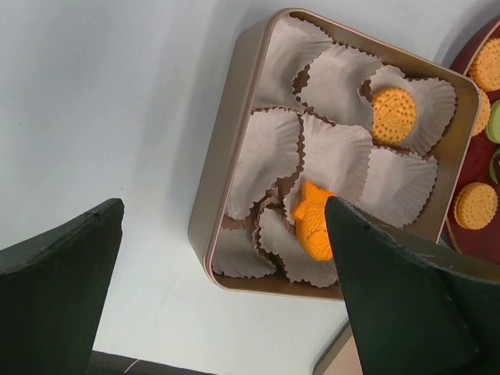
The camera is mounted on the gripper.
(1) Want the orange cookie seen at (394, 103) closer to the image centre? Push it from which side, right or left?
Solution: right
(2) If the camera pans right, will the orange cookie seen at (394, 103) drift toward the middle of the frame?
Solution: yes
